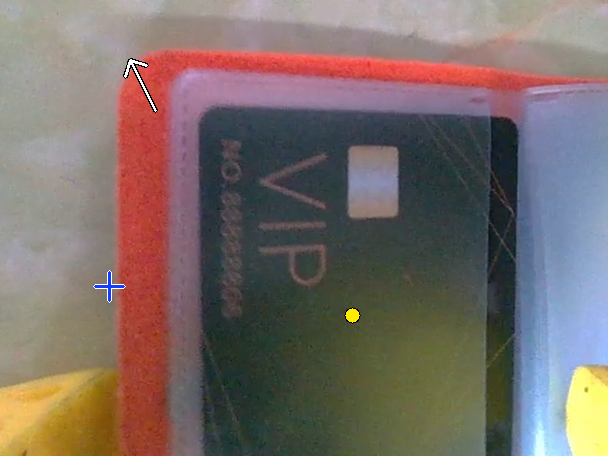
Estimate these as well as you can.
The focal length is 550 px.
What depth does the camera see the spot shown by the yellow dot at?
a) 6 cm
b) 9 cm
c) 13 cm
b
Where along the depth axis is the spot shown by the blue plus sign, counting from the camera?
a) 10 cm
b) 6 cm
a
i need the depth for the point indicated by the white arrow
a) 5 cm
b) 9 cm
b
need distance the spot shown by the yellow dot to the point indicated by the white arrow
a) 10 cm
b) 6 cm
b
